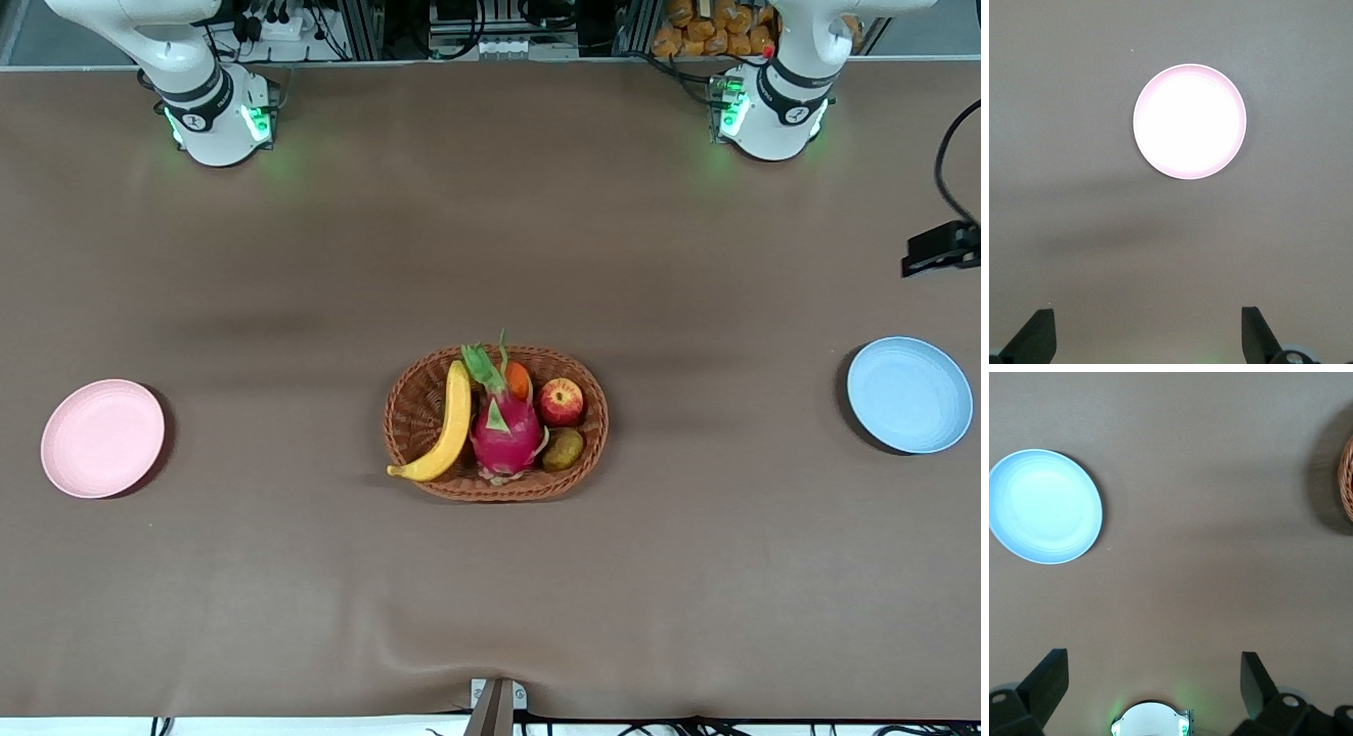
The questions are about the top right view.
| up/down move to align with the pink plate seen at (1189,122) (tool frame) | 14.6 centimeters up. |
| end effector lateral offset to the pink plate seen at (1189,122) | 5.0 centimeters right. |
